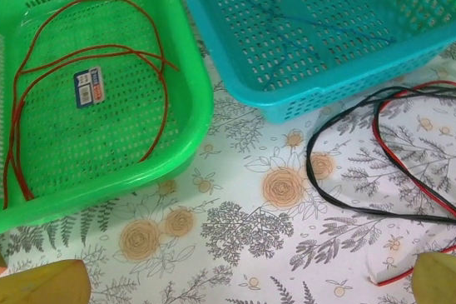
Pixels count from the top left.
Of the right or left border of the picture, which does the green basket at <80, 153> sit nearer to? Left
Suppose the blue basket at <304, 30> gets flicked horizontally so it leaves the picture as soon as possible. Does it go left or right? Right
